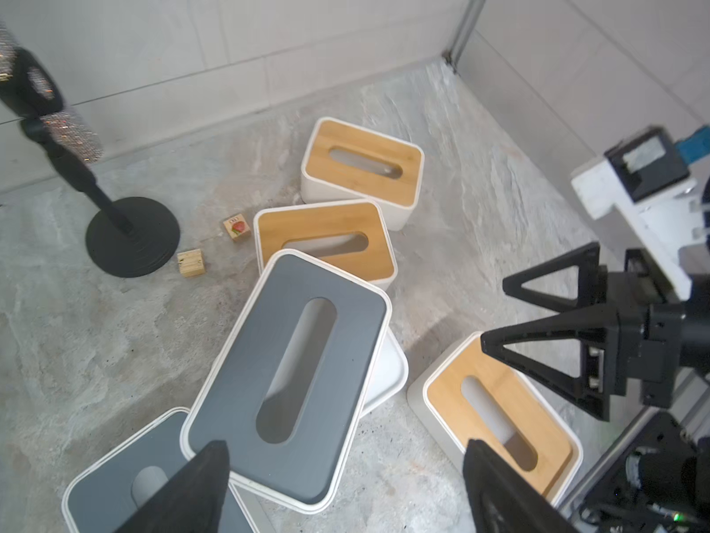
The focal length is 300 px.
Input: Should the gripper translate right or left in the image frame to increase separation from the plain wooden block near (x=190, y=260)?
Output: Right.
Input: Which lateral direction increases the gripper's distance from the round black stand near (x=131, y=254)?
Output: Right.
